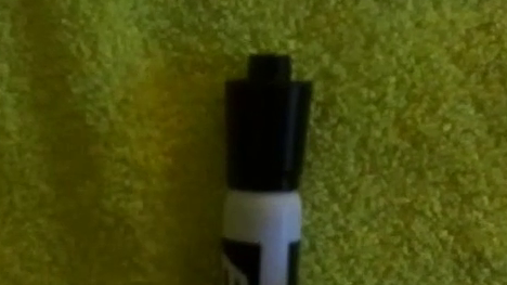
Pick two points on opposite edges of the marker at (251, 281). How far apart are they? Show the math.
Actual span ≈ 1.6 cm
Endpoints: (222, 280), (296, 283)
Span in the image = √((296 − 222)² + (283 − 280)²) = 74 px
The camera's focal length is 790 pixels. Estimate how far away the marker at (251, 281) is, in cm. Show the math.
Depth = focal length × actual span ÷ span in the image = 790 × 1.6 ÷ 74 = 17.1 cm
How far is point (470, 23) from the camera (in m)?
0.17
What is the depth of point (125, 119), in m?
0.18
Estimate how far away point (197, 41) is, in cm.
17.5
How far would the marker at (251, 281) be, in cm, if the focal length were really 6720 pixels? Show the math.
Depth = focal length × actual span ÷ span in the image = 6720 × 1.6 ÷ 74 = 145.3 cm
